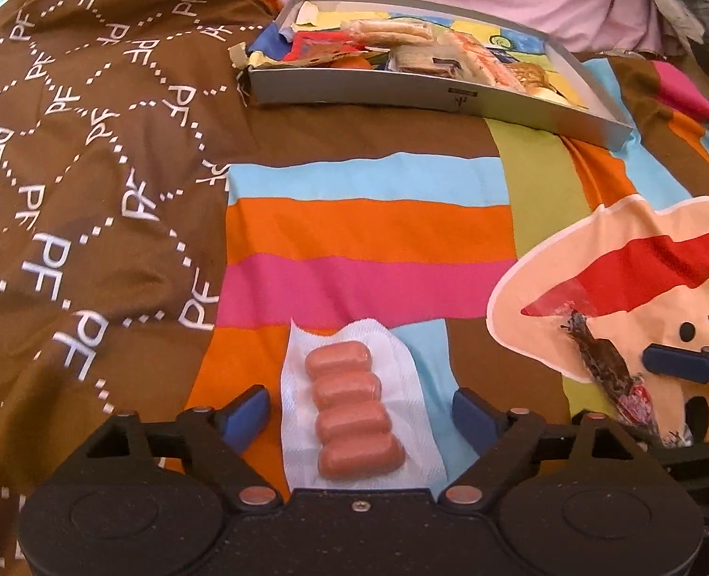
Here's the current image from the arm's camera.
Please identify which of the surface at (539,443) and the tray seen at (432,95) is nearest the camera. The surface at (539,443).
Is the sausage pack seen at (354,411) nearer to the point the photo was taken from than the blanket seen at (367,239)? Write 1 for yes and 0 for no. 1
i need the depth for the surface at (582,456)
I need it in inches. Approx. 2.5 inches.
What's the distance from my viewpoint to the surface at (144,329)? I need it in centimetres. Approx. 15.5 centimetres.
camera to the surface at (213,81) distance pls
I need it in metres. Approx. 0.224 metres.
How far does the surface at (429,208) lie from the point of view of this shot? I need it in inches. Approx. 8.5 inches.
